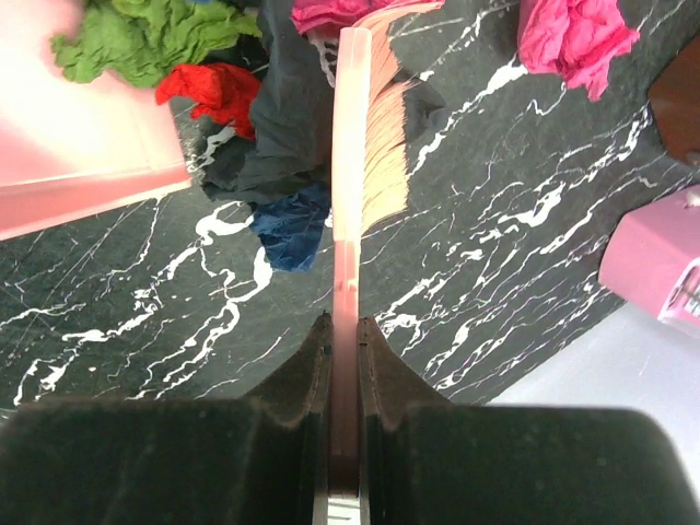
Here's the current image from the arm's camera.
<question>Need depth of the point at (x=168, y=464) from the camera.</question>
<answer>Approx. 3.1 centimetres</answer>
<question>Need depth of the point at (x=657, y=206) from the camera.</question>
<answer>Approx. 38.0 centimetres</answer>
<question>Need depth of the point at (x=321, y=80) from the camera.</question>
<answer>Approx. 15.6 centimetres</answer>
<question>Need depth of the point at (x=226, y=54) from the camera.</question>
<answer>Approx. 18.1 centimetres</answer>
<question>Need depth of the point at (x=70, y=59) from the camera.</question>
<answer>Approx. 14.9 centimetres</answer>
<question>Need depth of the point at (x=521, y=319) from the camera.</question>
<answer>Approx. 43.3 centimetres</answer>
